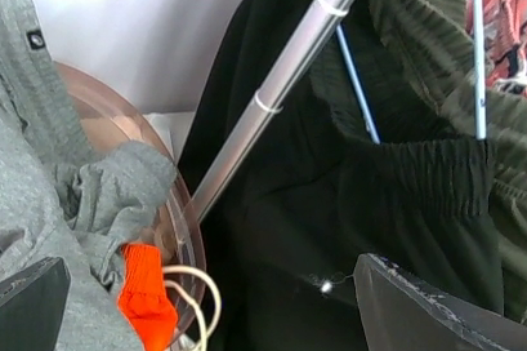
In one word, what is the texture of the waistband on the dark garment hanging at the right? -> Gathered
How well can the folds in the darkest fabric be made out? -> The dark fabric is mostly in shadow, so many of its folds are hard to make out.
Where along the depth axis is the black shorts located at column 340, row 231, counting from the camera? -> 33.5 cm.
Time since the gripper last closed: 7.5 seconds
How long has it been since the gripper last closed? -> 7.5 seconds
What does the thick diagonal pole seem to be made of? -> It seems to be made of shiny metal.
